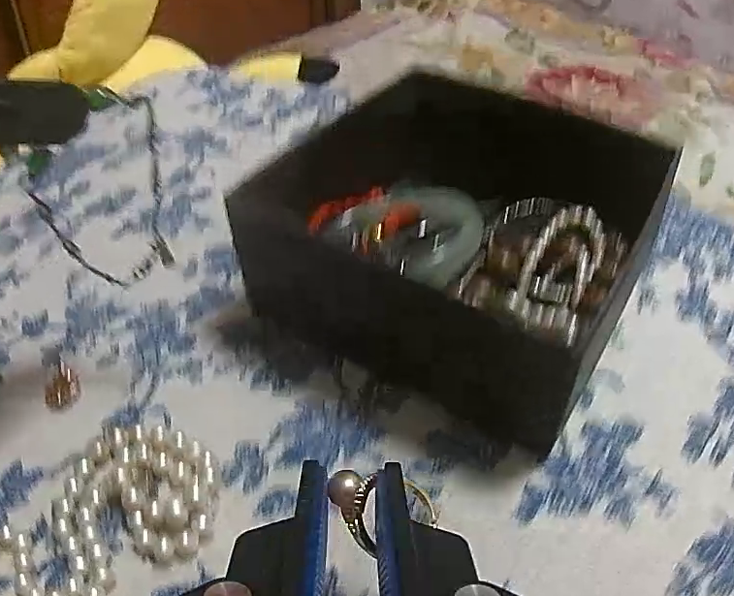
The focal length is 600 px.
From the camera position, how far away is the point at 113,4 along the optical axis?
0.577m

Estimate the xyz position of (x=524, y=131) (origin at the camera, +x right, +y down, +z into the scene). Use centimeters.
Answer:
(6.9, -7.4, 25.1)

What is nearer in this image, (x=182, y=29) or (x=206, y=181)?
(x=206, y=181)

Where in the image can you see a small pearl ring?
[355, 501]

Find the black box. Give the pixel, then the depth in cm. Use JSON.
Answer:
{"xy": [432, 322], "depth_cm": 17.1}

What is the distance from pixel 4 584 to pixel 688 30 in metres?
2.125

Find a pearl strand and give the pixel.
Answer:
(77, 524)

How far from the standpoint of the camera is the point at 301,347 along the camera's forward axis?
0.224m

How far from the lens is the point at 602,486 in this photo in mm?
174

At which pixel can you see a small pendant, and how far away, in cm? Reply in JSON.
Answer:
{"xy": [61, 394], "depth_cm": 21.4}

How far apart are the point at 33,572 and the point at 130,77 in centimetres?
60.9

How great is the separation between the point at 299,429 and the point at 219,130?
227 millimetres

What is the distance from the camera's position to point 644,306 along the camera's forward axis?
0.228m

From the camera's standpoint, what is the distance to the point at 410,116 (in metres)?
0.275

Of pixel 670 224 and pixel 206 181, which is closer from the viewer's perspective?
pixel 670 224

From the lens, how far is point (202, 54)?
106.1 cm

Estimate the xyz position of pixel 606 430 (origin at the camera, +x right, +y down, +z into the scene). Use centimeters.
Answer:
(8.2, 4.4, 18.9)

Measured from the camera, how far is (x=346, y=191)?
0.258 meters

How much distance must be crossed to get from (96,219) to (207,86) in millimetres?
157

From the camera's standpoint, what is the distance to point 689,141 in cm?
88.6
